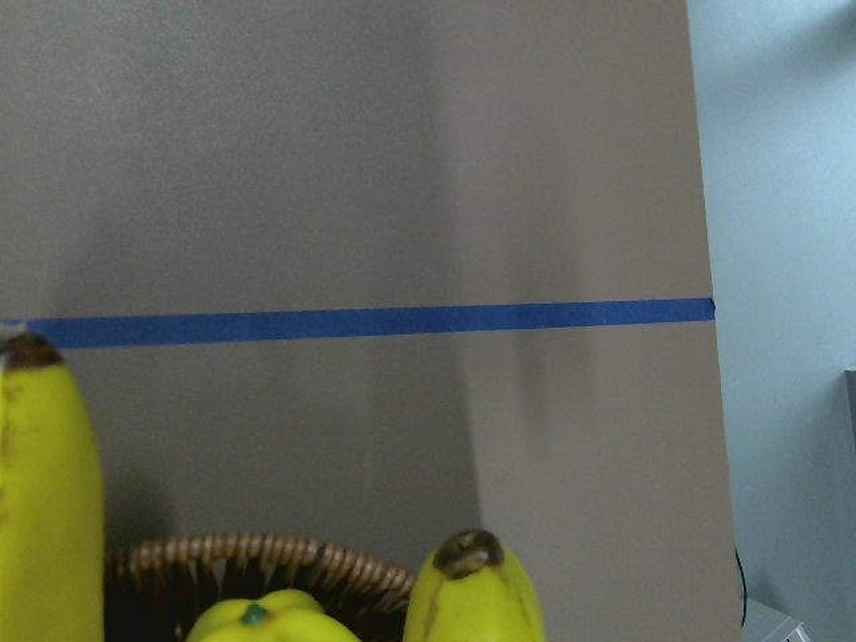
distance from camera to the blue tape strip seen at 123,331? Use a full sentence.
The picture puts the blue tape strip seen at 123,331 at a depth of 20.8 cm.

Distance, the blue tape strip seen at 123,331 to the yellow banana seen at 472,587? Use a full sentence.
The yellow banana seen at 472,587 lies at a distance from the blue tape strip seen at 123,331 of about 14.6 cm.

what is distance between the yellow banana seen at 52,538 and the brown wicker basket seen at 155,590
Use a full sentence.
The brown wicker basket seen at 155,590 lies at a distance from the yellow banana seen at 52,538 of about 5.6 cm.

